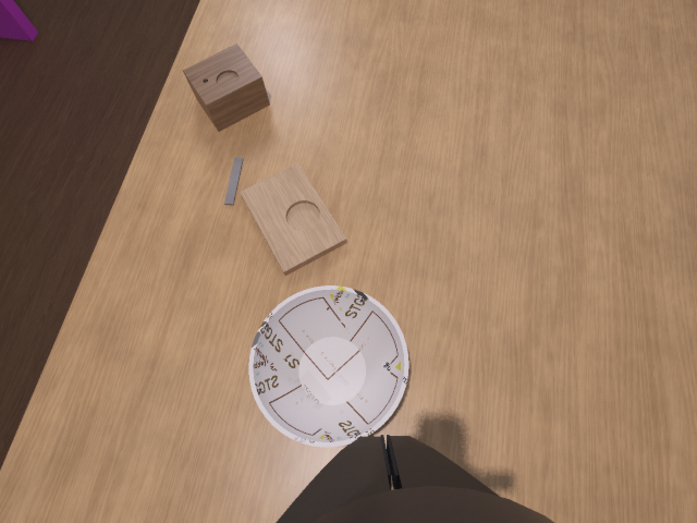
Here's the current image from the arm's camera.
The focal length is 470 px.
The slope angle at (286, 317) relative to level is 58°.
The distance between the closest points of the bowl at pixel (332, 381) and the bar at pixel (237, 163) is 7.1 in.
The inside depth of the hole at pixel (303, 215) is 0.3 in.
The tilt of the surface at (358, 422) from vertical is 35°.
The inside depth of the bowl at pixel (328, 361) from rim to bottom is 2.1 in.
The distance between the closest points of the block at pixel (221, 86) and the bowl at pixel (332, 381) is 11.5 in.
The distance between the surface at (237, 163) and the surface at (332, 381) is 12.5 in.
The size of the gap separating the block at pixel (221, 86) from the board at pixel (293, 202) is 4.4 in.
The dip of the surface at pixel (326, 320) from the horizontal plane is 50°.
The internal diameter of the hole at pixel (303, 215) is 1.7 in.
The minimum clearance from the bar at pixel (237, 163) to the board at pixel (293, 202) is 0.3 in.
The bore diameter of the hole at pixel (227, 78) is 1.2 in.
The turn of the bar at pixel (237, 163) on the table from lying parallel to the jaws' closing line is 84°.
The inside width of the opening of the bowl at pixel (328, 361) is 6.0 in.
